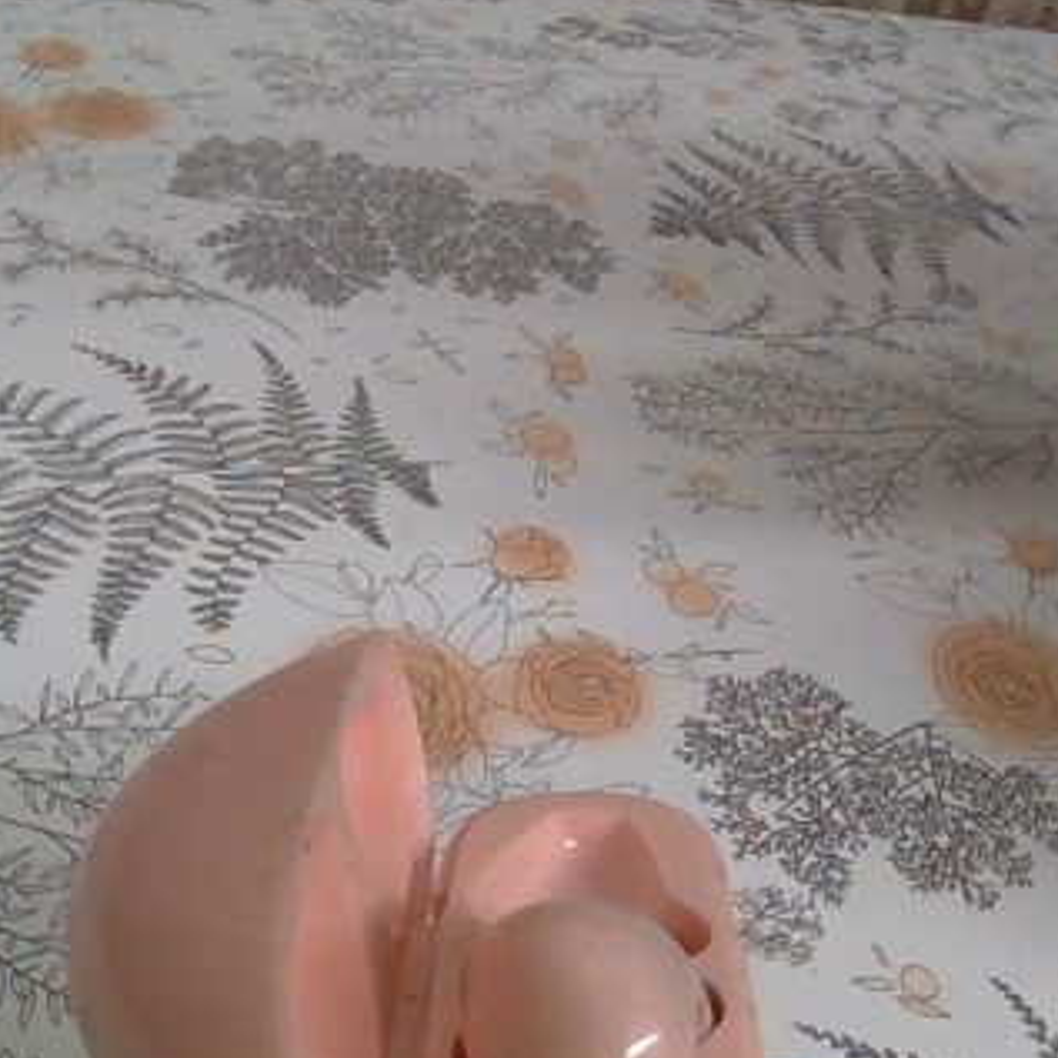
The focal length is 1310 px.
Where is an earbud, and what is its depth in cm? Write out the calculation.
Location: (585, 999)
Edges: (465, 1054), (695, 1054)
Span in pixels = 695 − 465 = 230 px
Real span ≈ 1.2 cm
Depth = focal length × real span ÷ span in pixels = 1310 × 1.2 ÷ 230 = 6.8 cm
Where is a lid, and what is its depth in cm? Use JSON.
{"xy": [258, 866], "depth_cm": 6.6}
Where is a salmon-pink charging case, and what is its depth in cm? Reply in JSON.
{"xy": [265, 939], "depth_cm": 6.3}
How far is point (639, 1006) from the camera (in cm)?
6.5
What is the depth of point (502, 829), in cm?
9.1
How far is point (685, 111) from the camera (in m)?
0.48
